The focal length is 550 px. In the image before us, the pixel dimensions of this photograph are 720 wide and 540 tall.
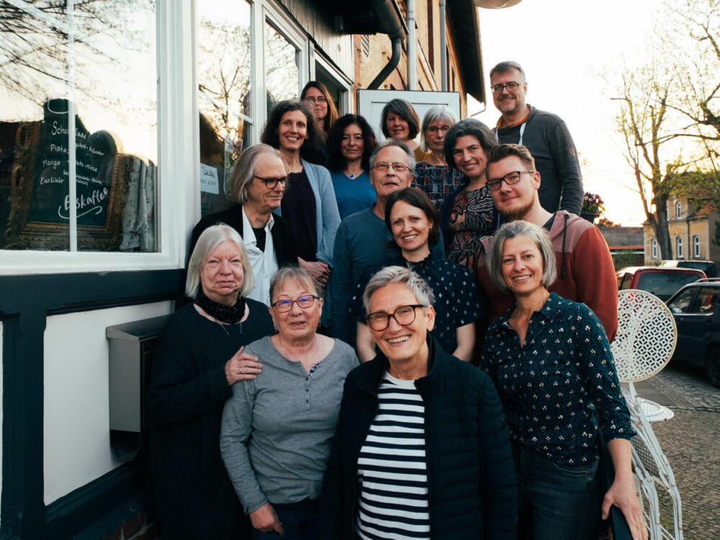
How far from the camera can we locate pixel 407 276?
2.04 m

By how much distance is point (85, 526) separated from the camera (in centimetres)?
212

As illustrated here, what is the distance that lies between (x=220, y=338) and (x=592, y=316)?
147 cm

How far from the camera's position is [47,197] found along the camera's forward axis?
2.05m

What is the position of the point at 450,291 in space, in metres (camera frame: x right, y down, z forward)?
(0.40, 0.10, 2.45)

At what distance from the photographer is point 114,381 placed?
233 cm

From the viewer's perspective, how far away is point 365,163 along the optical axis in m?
3.82

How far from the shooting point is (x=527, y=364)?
6.75 ft

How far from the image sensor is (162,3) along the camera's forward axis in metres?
2.83

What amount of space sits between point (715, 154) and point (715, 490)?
21881mm

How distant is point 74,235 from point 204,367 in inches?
28.9

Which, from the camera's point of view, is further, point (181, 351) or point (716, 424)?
point (716, 424)

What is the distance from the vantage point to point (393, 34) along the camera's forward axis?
6.32 meters

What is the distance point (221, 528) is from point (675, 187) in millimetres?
28718

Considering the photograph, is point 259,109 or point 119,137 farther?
point 259,109

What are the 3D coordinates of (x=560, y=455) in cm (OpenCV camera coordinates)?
(73, 67, 200)

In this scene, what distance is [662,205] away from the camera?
2773 centimetres

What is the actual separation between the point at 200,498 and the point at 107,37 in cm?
202

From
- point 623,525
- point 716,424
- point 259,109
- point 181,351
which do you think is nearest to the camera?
point 623,525

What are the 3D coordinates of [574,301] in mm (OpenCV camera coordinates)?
(910, 133, 2338)

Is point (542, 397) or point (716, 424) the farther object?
point (716, 424)

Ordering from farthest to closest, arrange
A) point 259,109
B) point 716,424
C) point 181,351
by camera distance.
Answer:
point 716,424 → point 259,109 → point 181,351

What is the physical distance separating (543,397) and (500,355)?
0.23 metres
